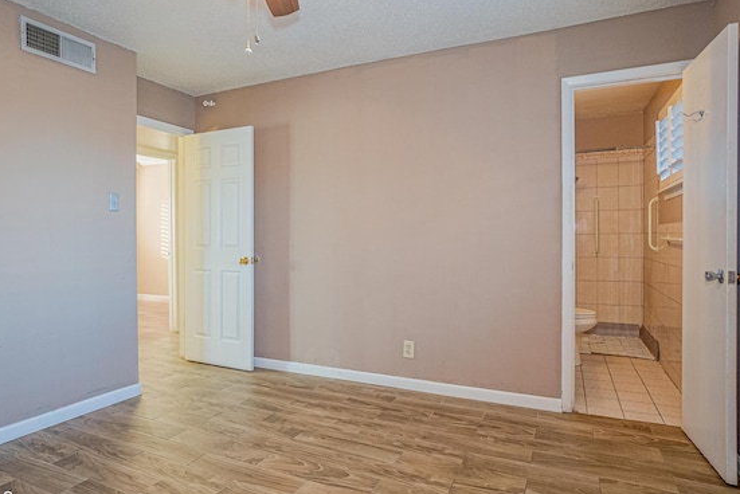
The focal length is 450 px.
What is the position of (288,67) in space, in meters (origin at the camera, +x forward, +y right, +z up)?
(3.50, -0.65, 1.41)

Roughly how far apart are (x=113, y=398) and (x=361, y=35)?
9.75ft

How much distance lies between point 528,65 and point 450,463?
2.46 meters

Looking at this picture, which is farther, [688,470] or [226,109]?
[226,109]

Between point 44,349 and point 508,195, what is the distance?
3.06 meters

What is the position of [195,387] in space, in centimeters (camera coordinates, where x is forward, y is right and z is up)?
(334, -131, -105)

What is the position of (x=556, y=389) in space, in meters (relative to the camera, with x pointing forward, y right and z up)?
(2.98, 1.20, -0.92)

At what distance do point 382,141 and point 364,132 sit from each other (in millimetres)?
169

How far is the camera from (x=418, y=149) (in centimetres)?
329

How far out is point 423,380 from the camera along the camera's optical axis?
3.32 metres

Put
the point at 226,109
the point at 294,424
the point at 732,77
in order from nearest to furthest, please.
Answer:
the point at 732,77 → the point at 294,424 → the point at 226,109

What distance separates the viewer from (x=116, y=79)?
3043mm

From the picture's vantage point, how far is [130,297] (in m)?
3.19

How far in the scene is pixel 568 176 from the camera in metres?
2.91

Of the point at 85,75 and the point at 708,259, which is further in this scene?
the point at 85,75

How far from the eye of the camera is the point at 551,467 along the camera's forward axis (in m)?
2.26

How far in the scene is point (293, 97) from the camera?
3711 mm

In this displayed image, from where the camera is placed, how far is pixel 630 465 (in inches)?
90.7

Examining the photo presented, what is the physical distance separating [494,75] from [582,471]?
2.39 meters

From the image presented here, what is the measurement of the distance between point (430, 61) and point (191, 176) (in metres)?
2.29

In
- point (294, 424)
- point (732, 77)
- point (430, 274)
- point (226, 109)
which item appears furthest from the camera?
point (226, 109)

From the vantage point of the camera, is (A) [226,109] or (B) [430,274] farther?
(A) [226,109]

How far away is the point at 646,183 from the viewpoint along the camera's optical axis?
493cm
